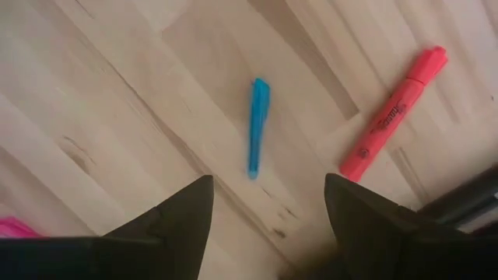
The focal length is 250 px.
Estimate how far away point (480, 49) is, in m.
0.20
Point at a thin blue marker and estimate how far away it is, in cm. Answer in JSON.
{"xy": [258, 127], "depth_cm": 21.5}
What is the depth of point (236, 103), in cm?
21.5
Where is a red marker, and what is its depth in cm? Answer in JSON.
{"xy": [393, 113], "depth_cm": 19.9}
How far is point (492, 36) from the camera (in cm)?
19.4
